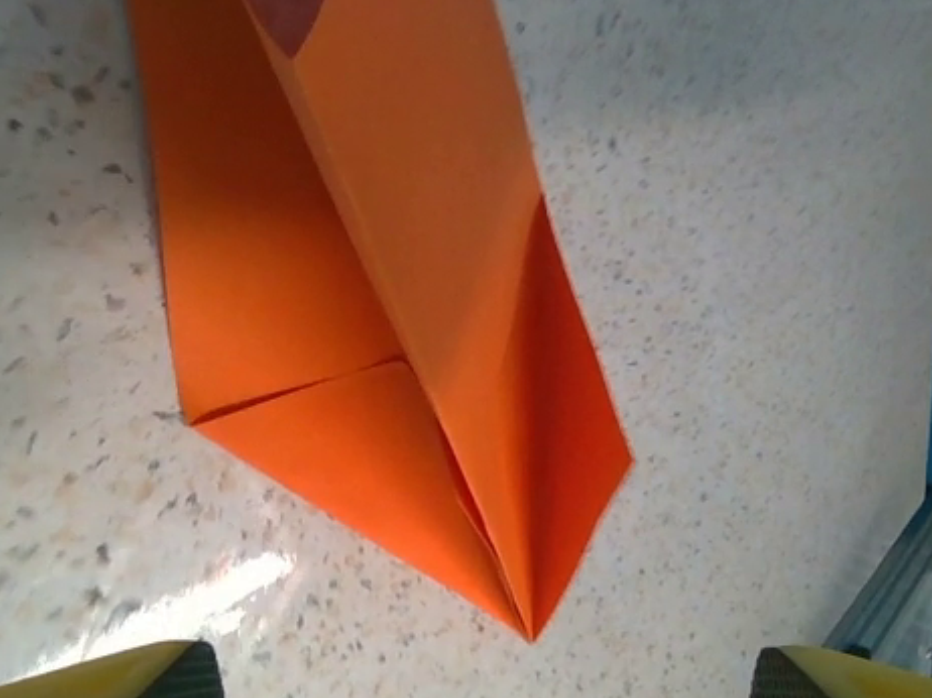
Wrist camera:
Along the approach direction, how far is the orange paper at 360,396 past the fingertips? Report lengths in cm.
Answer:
8.4 cm.
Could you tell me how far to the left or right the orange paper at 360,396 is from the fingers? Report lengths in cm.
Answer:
Left 2.8 cm.
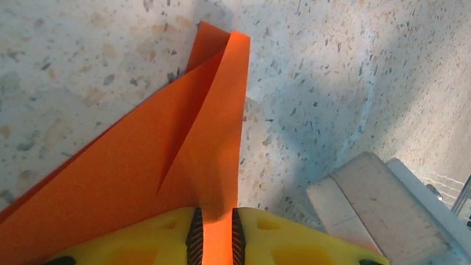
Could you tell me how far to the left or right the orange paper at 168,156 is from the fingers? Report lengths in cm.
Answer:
Left 1.1 cm.
